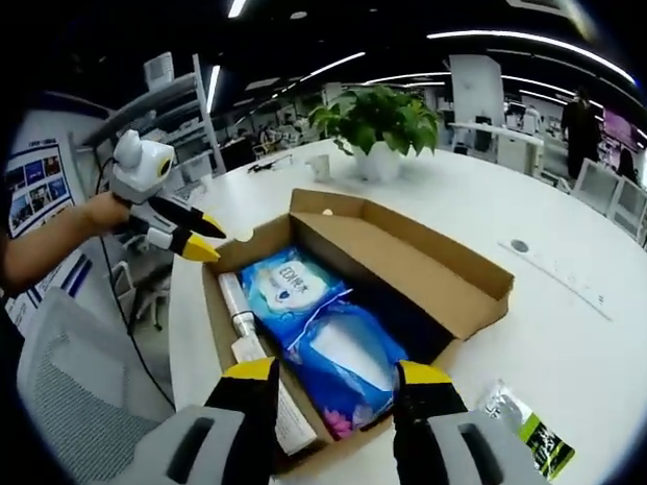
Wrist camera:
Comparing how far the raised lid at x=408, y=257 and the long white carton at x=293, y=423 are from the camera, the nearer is the long white carton.
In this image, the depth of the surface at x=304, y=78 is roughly 4.98 m.
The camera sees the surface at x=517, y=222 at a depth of 0.35 m.
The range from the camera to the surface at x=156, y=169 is 0.19 m.
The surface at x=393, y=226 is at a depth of 0.35 m.
